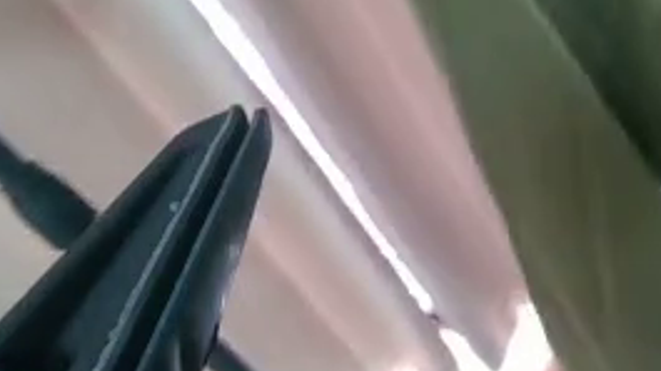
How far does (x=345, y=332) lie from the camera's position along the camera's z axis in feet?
3.686

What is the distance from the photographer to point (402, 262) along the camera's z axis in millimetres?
1003

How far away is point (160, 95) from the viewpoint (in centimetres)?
83.3

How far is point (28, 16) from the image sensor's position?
2.484ft

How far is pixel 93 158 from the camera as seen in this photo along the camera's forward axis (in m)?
0.849

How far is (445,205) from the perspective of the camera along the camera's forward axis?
98.4cm

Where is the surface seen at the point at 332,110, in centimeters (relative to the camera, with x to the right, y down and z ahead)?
(0.5, -7.9, 86.2)

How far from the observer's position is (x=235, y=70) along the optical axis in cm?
81.3

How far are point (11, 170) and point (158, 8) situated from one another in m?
0.316

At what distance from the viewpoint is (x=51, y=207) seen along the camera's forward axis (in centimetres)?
50.1

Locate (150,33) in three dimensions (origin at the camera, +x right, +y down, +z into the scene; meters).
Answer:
(-0.158, -0.140, 0.782)

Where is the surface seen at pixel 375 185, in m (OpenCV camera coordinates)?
(0.053, -0.001, 0.932)

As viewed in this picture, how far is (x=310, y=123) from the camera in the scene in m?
0.859

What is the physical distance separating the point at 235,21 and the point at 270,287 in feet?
1.252
